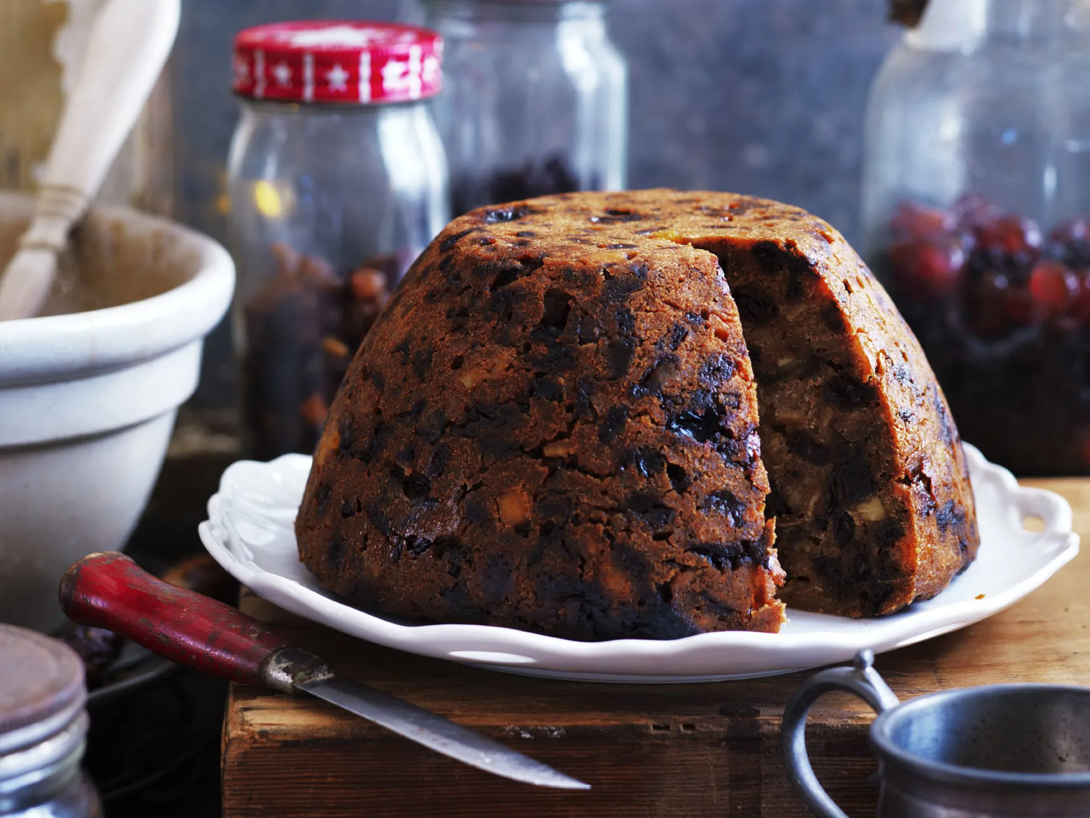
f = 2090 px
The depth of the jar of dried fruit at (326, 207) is 34 inches.
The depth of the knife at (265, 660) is 25 inches.
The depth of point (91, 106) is 32 inches.
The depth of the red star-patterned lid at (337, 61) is 32 inches.
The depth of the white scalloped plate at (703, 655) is 24 inches.
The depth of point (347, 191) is 34 inches.
